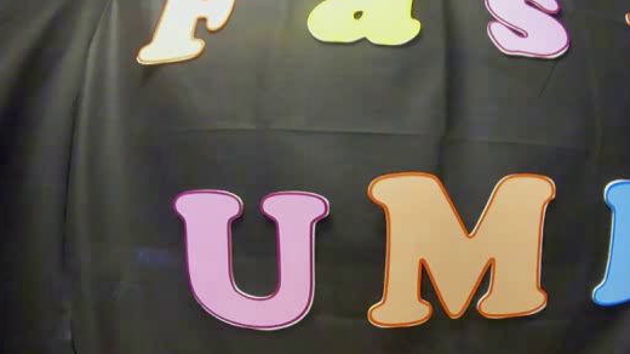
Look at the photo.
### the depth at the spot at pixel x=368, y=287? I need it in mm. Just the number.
642

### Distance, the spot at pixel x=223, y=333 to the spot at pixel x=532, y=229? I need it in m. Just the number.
0.617

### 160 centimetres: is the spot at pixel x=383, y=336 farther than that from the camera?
Nope

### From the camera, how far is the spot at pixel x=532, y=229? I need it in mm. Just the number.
599

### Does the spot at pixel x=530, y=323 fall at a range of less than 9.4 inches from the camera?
Nope

